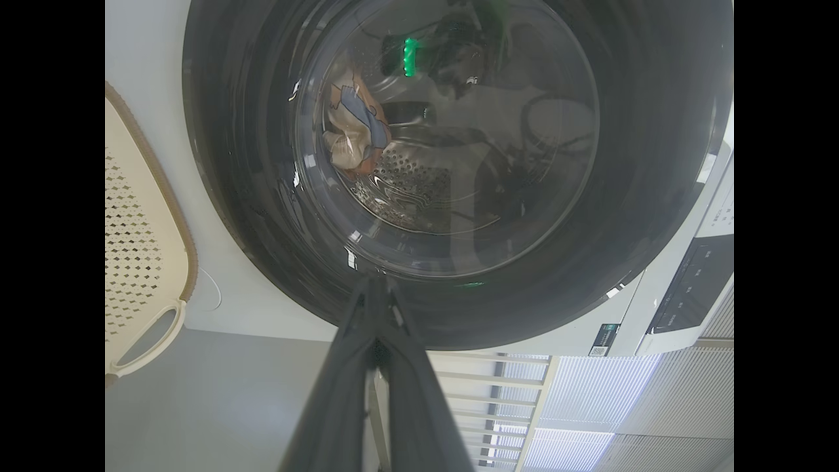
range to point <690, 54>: 22.9 cm.
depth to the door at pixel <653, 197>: 27.1 cm.
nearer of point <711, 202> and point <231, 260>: Point <711, 202>.
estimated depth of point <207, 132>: 27.3 cm.
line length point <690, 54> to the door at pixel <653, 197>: 10.6 cm.
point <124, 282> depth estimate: 36.2 cm.
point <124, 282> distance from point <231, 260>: 13.5 cm.
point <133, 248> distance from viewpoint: 36.2 cm.
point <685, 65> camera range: 23.3 cm.
